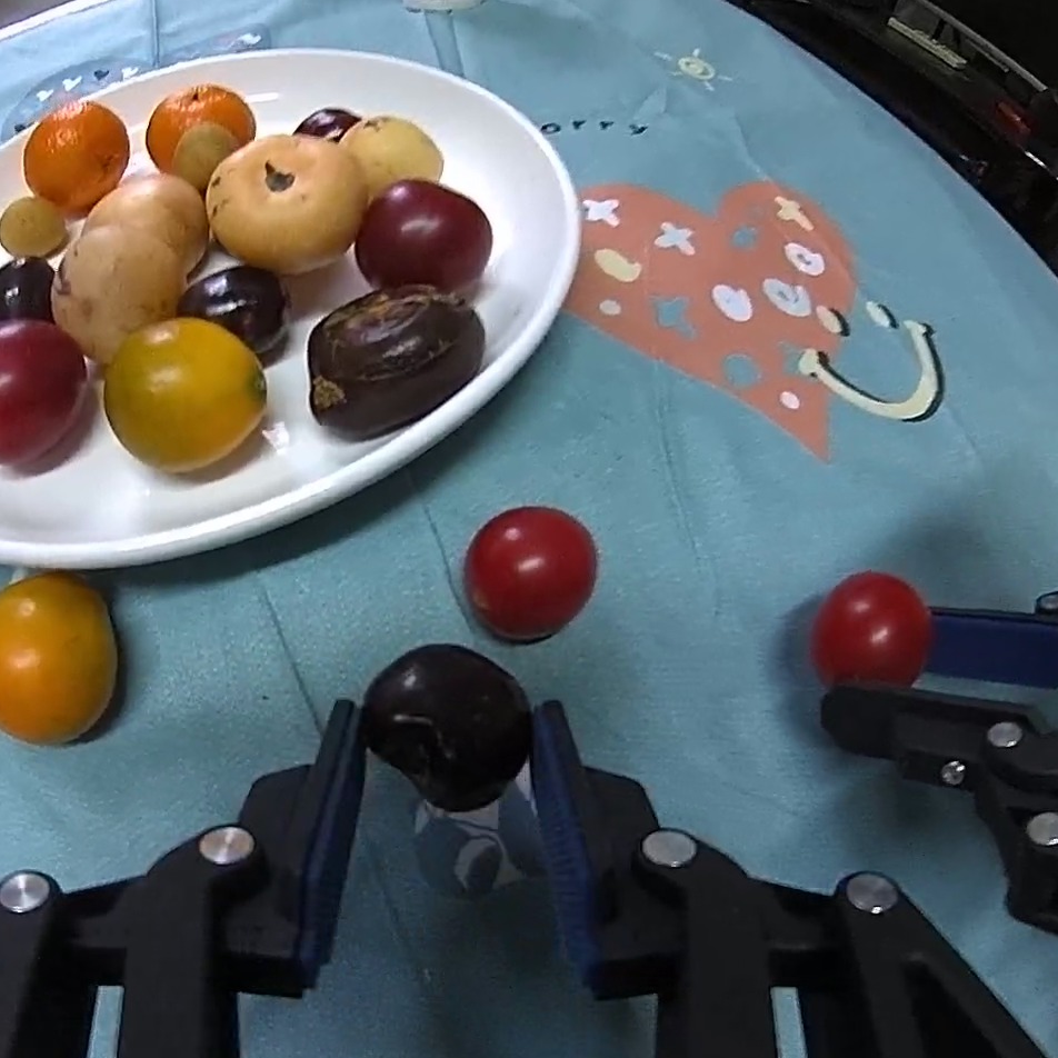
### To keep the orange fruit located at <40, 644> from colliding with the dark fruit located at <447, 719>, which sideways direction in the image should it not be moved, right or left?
right

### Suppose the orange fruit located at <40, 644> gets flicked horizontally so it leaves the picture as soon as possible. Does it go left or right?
left

